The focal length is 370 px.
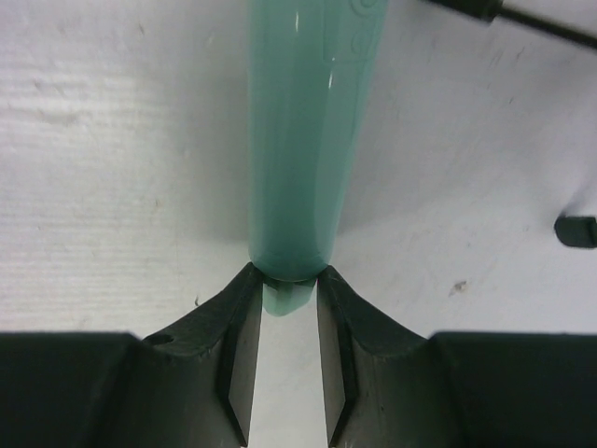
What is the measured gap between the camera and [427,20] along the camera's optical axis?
0.114 m

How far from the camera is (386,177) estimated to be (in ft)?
0.494

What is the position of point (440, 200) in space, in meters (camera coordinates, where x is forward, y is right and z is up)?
(0.166, 0.065, 0.010)

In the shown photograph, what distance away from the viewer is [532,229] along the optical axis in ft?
0.638

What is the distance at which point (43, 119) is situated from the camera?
4.26 inches

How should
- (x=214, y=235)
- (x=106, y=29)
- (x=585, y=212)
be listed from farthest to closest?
1. (x=585, y=212)
2. (x=214, y=235)
3. (x=106, y=29)

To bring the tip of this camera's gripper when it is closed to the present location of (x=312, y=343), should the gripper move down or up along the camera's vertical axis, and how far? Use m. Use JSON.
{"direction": "down", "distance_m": 0.052}

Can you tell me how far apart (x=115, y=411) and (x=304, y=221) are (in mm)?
87

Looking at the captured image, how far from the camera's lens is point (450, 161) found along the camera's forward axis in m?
0.152

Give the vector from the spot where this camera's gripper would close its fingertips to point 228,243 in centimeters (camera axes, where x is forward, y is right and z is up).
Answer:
(0.5, -2.6, 1.0)

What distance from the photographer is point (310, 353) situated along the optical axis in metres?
0.223

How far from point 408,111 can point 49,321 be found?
174 millimetres

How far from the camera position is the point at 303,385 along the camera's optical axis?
0.249 metres

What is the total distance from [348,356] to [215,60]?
0.091 metres

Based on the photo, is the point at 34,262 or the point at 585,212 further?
the point at 585,212

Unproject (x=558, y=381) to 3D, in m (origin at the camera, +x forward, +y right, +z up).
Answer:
(0.031, 0.023, -0.014)

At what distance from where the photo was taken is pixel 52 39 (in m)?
0.096

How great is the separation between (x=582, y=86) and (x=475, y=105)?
0.151 feet

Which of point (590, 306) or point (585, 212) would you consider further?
point (590, 306)

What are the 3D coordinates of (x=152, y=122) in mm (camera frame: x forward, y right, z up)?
(116, -46, 32)

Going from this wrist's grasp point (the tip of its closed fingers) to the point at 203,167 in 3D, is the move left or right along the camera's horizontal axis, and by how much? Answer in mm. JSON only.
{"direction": "left", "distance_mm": 30}

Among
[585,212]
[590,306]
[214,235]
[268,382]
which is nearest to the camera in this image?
[214,235]

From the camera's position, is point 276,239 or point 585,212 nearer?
point 276,239

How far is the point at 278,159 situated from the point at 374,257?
0.094 m

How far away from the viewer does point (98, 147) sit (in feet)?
0.383

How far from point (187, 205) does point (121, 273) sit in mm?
44

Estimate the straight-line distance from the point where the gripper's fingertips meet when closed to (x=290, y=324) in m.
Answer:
0.062
